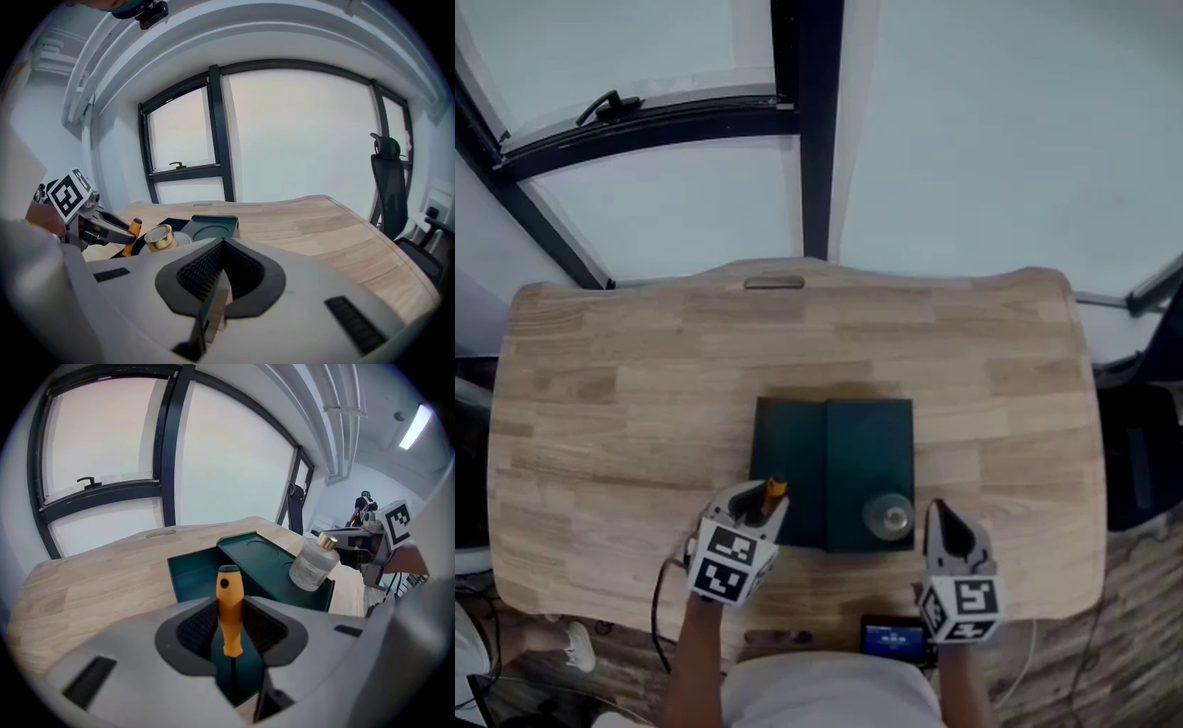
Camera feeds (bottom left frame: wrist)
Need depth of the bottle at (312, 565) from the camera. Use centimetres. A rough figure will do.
Approximately 13 cm.
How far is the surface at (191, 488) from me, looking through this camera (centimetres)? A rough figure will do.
69 cm or so.
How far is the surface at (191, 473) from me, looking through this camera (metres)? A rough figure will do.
Roughly 0.63 m.
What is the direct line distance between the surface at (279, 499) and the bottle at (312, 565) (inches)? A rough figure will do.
Around 66 in, point to point.
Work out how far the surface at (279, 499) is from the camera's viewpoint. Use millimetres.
About 1470 mm.
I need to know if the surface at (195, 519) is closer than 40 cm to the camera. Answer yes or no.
no
